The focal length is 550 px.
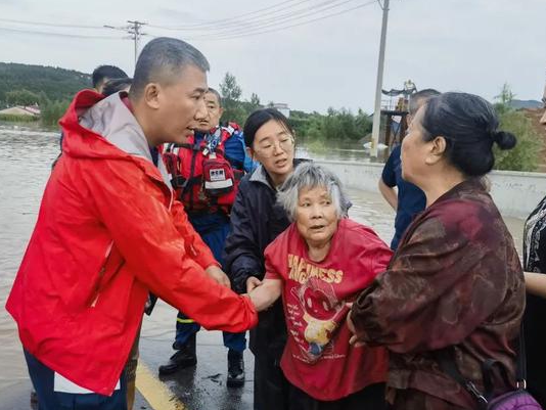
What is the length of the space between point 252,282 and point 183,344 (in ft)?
6.05

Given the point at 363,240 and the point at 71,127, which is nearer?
the point at 71,127

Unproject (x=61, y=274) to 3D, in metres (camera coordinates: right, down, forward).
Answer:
(-0.72, 0.24, 1.85)

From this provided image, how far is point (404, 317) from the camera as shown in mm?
1769

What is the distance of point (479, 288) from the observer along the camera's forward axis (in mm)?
1719

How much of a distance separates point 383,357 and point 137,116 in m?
1.42

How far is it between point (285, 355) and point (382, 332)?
0.87m

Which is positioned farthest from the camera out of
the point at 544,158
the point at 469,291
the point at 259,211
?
the point at 544,158

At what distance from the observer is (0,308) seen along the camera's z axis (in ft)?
18.1

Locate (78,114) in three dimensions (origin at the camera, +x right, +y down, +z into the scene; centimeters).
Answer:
(-74, -34, 205)

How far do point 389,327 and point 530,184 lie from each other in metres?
11.8

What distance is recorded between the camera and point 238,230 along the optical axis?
296 cm

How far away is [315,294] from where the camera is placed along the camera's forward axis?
2.34 metres

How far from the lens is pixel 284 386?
280 centimetres

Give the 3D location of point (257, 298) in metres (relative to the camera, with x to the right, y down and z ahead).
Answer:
(-0.07, 0.41, 2.43)

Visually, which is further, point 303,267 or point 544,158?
point 544,158

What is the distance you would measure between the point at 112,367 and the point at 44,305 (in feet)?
1.04

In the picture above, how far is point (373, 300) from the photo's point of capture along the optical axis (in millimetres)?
1833

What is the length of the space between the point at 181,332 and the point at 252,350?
4.65 feet

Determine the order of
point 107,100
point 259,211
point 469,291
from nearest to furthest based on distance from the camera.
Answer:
point 469,291
point 107,100
point 259,211

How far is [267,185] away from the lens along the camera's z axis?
117 inches

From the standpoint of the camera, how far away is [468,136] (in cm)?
183
